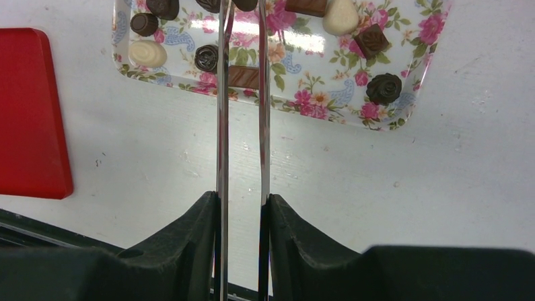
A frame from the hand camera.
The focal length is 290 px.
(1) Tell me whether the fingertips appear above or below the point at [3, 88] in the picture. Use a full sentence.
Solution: In the picture, the fingertips are below the point at [3, 88].
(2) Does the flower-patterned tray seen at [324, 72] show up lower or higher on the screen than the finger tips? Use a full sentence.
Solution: The flower-patterned tray seen at [324, 72] is higher in the photo.
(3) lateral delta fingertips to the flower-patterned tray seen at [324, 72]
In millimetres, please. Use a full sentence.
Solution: The left/right gap between the gripper fingers and the flower-patterned tray seen at [324, 72] measures 76 millimeters right.
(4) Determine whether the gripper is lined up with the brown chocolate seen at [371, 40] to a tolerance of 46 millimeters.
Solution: Nope
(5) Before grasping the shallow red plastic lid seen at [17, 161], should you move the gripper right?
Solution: Nope
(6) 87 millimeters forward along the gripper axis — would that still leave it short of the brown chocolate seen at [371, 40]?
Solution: Yep
